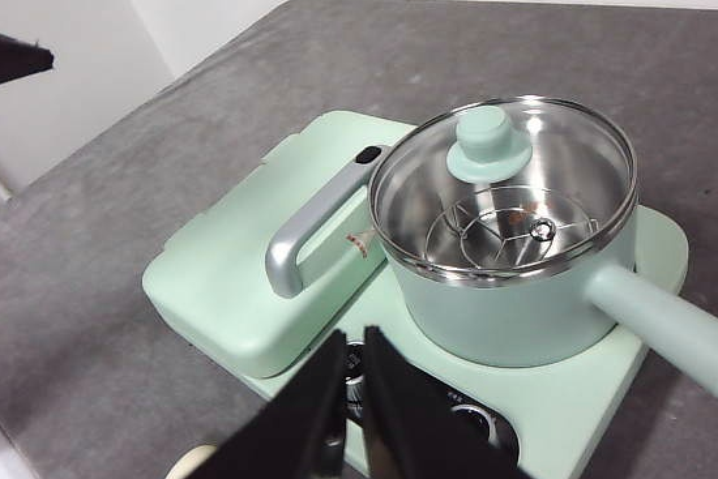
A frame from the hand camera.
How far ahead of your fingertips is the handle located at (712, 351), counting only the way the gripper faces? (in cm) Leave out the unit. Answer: 11.7
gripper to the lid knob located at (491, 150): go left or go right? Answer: right
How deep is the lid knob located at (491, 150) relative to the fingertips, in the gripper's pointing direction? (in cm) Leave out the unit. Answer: 21.1
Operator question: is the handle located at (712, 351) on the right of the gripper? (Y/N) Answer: Y.
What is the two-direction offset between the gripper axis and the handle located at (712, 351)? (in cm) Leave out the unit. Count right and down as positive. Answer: 15.9, 8.3
